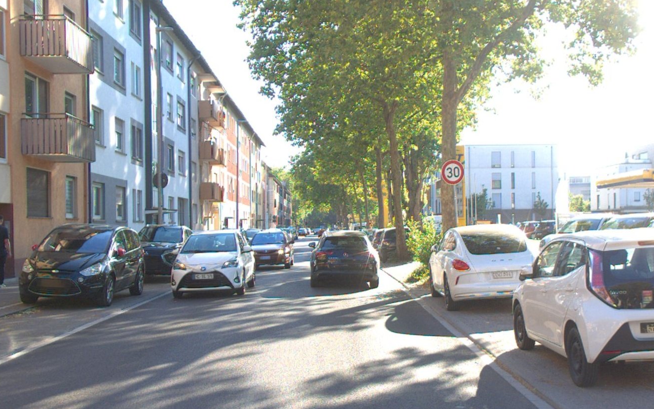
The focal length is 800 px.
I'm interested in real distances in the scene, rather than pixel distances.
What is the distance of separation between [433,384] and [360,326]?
4924 mm

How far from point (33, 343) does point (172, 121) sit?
3599cm

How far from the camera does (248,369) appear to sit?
9.16 metres

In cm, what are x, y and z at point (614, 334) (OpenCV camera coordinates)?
(274, 118, 753)

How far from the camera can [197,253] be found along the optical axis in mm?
19693

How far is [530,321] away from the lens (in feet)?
32.4

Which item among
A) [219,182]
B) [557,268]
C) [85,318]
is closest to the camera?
[557,268]

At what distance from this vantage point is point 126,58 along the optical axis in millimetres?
36540

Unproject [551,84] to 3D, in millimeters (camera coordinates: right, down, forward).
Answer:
(8576, -4365, 30618)

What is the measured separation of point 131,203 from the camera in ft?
121

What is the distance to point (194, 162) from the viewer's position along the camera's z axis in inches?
2137

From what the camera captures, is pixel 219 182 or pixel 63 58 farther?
pixel 219 182

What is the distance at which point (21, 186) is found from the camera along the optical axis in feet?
78.6

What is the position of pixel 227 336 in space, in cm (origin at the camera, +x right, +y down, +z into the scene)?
(-152, 192, 1228)

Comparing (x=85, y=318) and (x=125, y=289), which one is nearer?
(x=85, y=318)

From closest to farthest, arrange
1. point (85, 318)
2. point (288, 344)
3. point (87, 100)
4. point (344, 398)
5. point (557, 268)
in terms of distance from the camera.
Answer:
point (344, 398) → point (557, 268) → point (288, 344) → point (85, 318) → point (87, 100)

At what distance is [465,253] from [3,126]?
1514cm

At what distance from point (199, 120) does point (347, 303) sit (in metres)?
41.2

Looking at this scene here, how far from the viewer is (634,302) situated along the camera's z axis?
766 centimetres

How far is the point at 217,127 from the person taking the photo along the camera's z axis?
201 ft

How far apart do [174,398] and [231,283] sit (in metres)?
11.1

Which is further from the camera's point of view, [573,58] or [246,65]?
[246,65]

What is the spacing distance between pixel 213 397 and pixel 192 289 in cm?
1124
